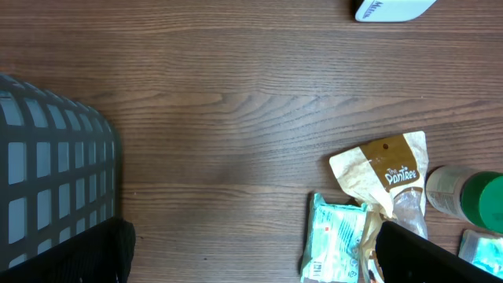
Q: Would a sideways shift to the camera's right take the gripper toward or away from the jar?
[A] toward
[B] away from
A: [A]
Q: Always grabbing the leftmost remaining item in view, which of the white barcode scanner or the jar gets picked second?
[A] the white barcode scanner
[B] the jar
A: [B]
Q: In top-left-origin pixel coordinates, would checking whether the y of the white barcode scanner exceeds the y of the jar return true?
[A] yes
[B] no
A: [B]
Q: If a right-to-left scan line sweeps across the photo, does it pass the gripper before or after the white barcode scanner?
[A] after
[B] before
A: [A]
